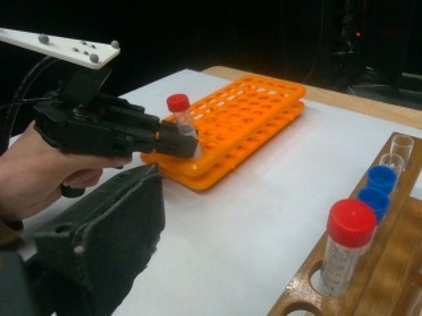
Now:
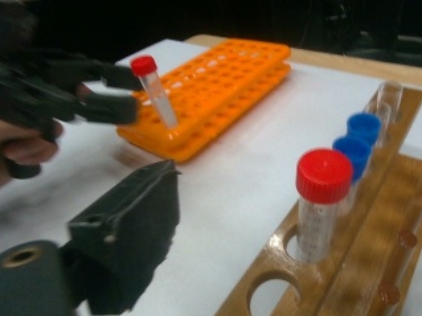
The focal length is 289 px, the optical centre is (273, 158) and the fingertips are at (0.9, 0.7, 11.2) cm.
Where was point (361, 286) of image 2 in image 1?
out of view
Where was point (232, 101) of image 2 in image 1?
[251, 135]
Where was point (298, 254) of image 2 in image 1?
[321, 288]
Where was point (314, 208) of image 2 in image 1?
[341, 249]
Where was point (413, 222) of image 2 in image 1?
[421, 263]
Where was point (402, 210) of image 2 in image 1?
[410, 250]
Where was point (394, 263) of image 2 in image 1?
[404, 302]
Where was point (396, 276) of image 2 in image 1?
[404, 315]
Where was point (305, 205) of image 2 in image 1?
[333, 246]
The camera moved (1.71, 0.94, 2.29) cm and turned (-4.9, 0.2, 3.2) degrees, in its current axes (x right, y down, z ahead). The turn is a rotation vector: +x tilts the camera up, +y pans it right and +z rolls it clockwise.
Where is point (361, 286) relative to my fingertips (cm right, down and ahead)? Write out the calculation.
Match in image 1: out of view, so can't triangulate
Estimated depth ≈ 18.8 cm
Right of the camera = (x - centre x) * depth / focal length = (361 - 273) * 18.8 / 289 = 5.7 cm
Down from the camera = (y - centre y) * depth / focal length = (286 - 158) * 18.8 / 289 = 8.3 cm
Offset = (right, down, depth) - fingertips = (5.7, 8.3, 18.8) - (0.9, 0.7, 11.2) = (4.8, 7.6, 7.6) cm
Between the fingers? no
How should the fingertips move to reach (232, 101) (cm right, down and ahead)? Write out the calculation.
Match in image 1: (251, 135)
Lens distortion: small
Corrected for the turn = (251, 135) rotated by (4.9, -0.2, -3.2) degrees = (248, 111)
Parallax in x = 248 - 232 = 16 px
Pixels from centre = 248 - 273 = -25 px
Depth = (focal length * move right - pixels from centre * move ahead) / parallax = (289 * 1.71 - (-25) * 2.29) / 16 = (494.19 - (-57.25)) / 16 = 551.44 / 16 = 34.5 cm
Right of the camera = (x - centre x) * depth / focal length = (232 - 273) * 34.5 / 289 = -4.9 cm
Down from the camera = (y - centre y) * depth / focal length = (101 - 158) * 34.5 / 289 = -6.8 cm
Offset = (right, down, depth) - fingertips = (-4.9, -6.8, 34.5) - (0.9, 0.7, 11.2) = (-5.8, -7.5, 23.3) cm
Between the fingers? no
